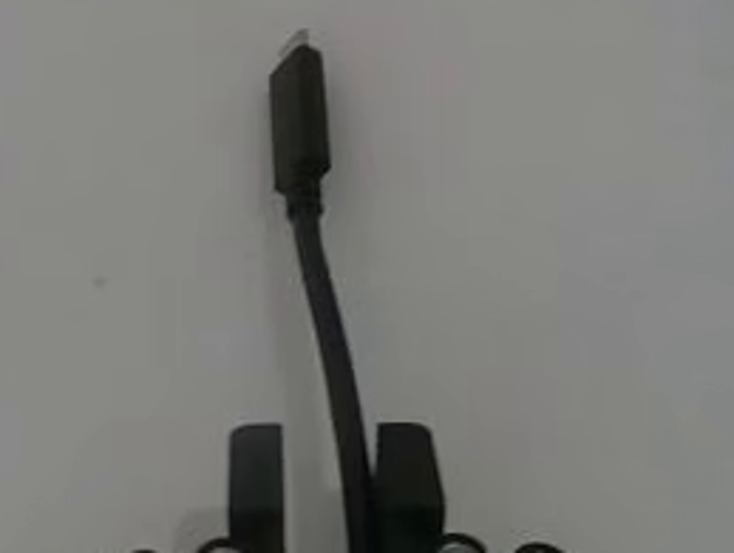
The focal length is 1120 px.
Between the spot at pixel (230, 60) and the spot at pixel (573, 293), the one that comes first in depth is the spot at pixel (573, 293).
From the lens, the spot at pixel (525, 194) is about 7.9 inches away.
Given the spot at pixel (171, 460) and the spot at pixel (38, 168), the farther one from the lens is the spot at pixel (38, 168).
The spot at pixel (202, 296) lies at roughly 7.8 inches from the camera.
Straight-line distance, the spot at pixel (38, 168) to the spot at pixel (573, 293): 4.2 inches.
